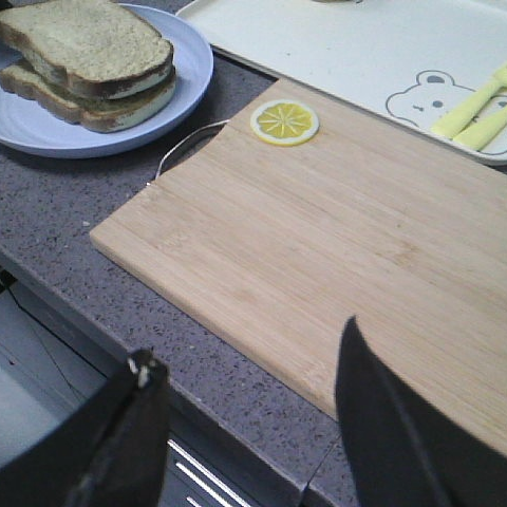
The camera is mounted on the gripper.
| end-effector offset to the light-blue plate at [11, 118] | Left 20.9 centimetres, up 0.9 centimetres and forward 37.6 centimetres |
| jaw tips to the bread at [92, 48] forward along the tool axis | 37.2 centimetres |
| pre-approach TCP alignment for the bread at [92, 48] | Left 12.9 centimetres and up 6.9 centimetres |
